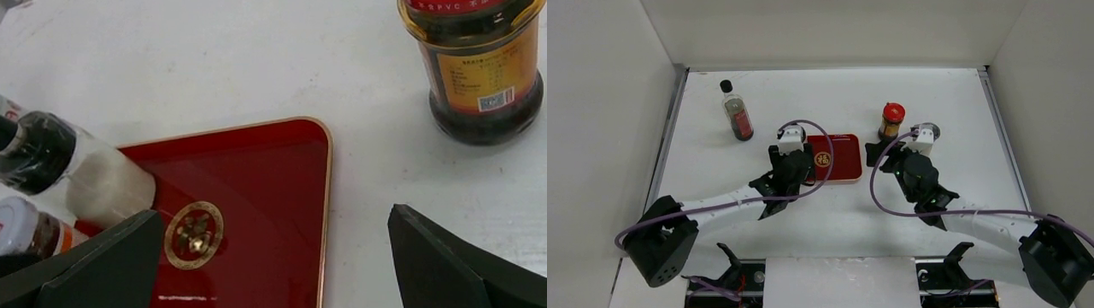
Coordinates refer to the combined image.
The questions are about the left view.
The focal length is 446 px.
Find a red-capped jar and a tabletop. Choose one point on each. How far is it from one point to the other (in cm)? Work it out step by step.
Red-capped jar: pixel (479, 21), depth ≈ 18.7 cm
Tabletop: pixel (265, 9), depth ≈ 43.7 cm
Gap in the image plane ≈ 13.7 cm
Depth gap = 43.7 - 18.7 = 25.0 cm
Total distance = √(gap in the image plane² + depth gap²) = √(13.7² + 25.0²) = 28.5 cm
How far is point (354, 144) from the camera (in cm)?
32.5
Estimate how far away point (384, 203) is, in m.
0.294
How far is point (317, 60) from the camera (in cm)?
37.7
